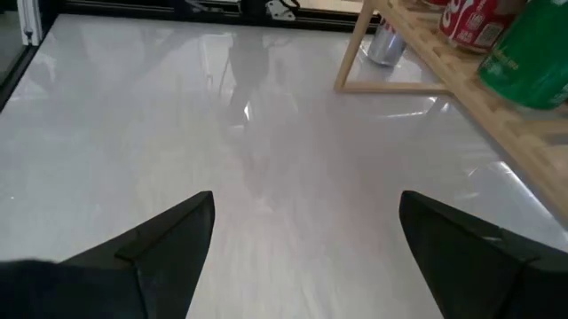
Q1. Would swinging the camera left bring the green can at 524,69 closer to the middle of the image?
A1. No.

Q2. From the wrist camera's view, on which side of the gripper, left or right, could another object sit while sharing the red canned beverage at 476,20's side?
A2. Right.

